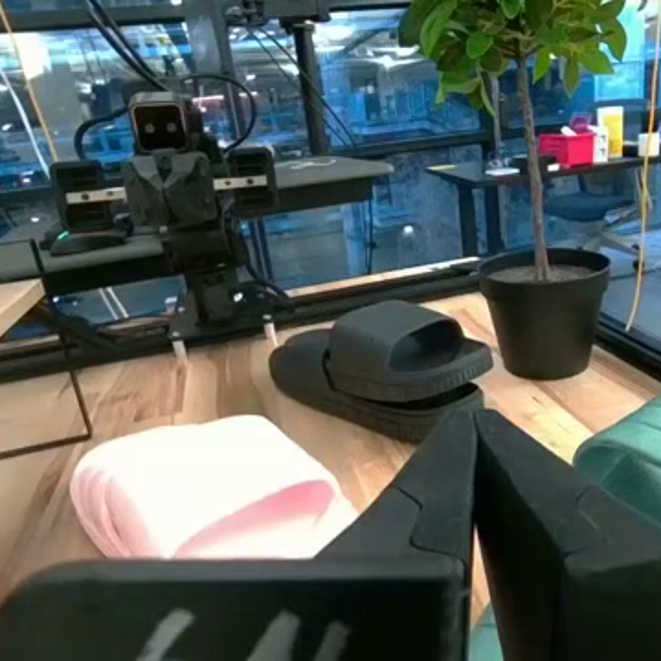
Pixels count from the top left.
> If this shot were printed on clear film and looked at from the back, would the pink slide @ (212, 489) appear on the right or left of the black slide @ (403, 357)?
Right
> A gripper sweeps horizontally across the image from the left edge to the right edge. Which does it pass first, the pink slide @ (212, 489) or the black slide @ (403, 357)?
The pink slide
> If the pink slide @ (212, 489) and the black slide @ (403, 357) swapped places, would the pink slide @ (212, 489) end up closer to the camera than it is now?
No
